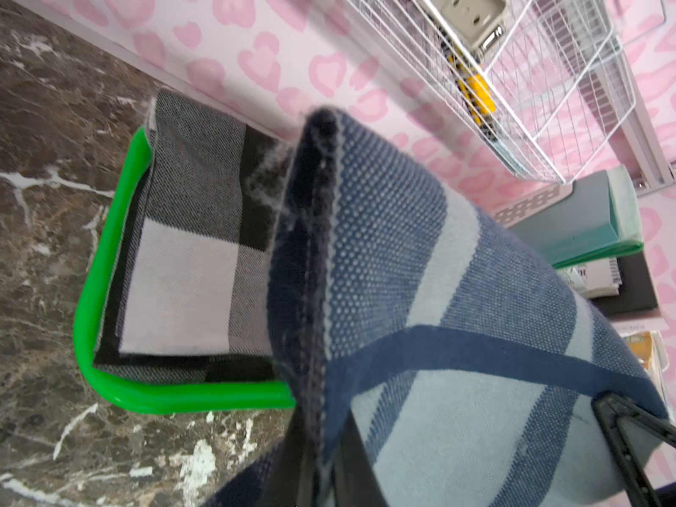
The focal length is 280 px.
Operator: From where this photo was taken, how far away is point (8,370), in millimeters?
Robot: 219 millimeters
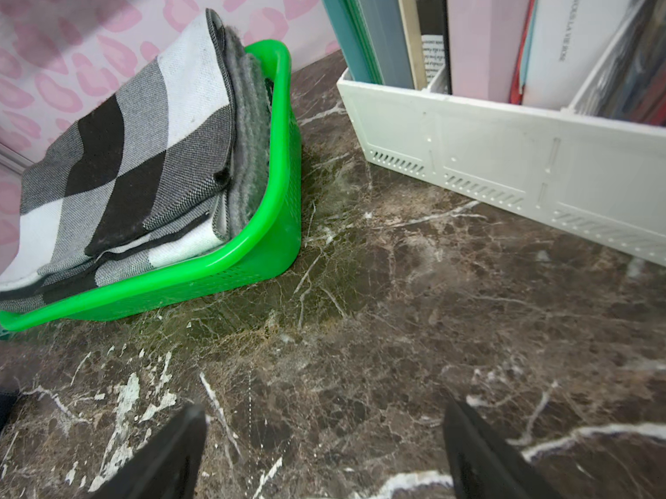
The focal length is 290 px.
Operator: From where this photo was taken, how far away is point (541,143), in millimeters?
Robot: 171 millimeters
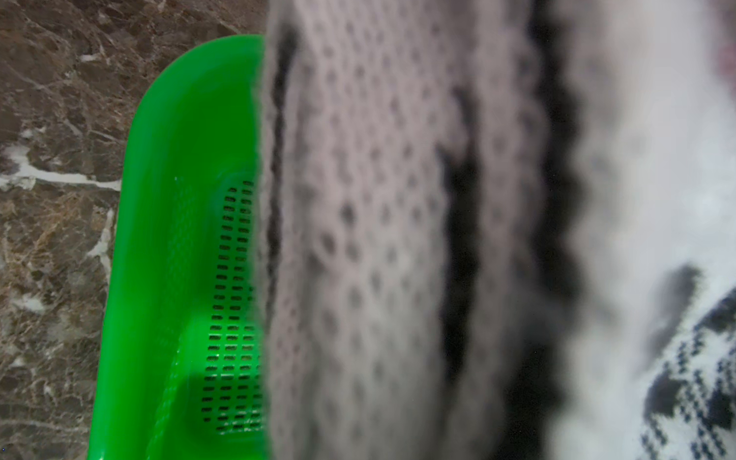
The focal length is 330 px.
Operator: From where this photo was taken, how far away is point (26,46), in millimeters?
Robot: 184 millimeters
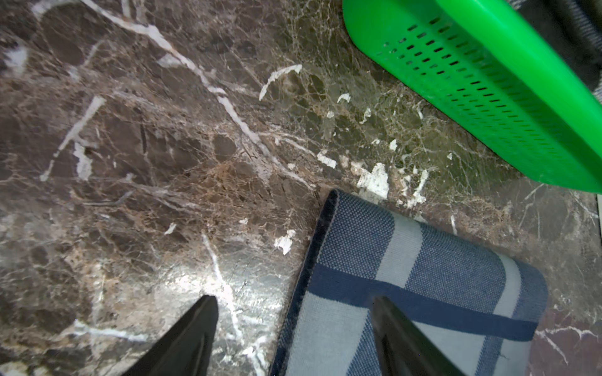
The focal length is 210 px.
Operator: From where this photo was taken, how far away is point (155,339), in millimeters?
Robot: 142 millimeters
